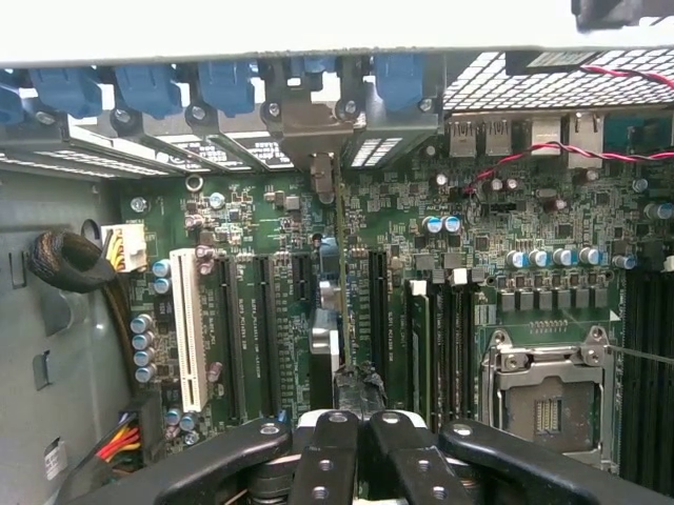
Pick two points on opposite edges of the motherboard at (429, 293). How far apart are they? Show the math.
Physical span ≈ 27.4 cm
Edge pixels: (131, 280), (624, 302)
Apparent span = √((624 - 131)² + (302 - 280)²) = 493 px
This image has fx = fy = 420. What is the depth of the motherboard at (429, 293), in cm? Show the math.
Distance from the camera = focal length · physical span / apparent span = 420 · 27.4 / 493 = 23.3 cm
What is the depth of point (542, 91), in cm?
15.7
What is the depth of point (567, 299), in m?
0.225
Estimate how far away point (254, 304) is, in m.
0.227
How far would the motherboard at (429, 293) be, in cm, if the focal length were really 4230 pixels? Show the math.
Distance from the camera = focal length · physical span / apparent span = 4230 · 27.4 / 493 = 235.1 cm
